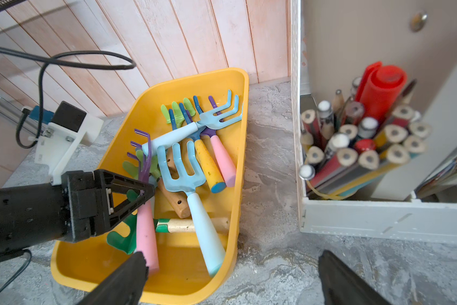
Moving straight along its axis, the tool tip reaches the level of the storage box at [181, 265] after 9.9 cm.
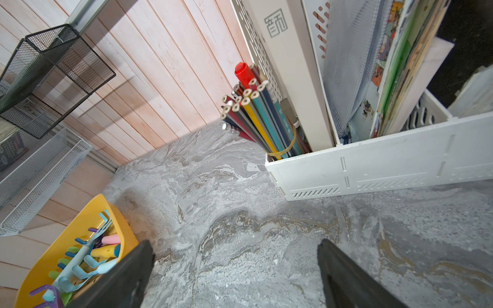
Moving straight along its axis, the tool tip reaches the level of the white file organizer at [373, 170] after 10.1 cm.
